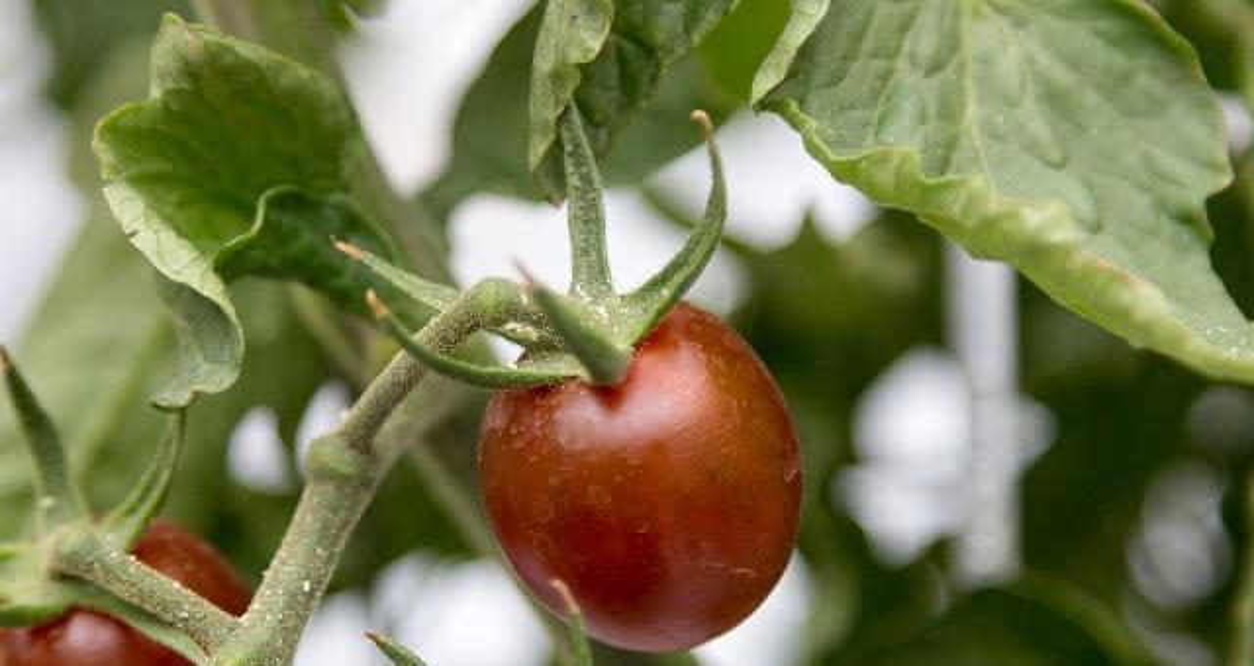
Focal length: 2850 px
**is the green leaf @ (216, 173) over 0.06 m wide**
Nope.

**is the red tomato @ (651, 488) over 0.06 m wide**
Nope.

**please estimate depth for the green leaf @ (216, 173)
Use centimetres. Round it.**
~30 cm.

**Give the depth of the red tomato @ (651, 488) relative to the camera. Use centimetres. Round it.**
~26 cm.

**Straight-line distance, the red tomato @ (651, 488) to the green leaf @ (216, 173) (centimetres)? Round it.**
~7 cm.

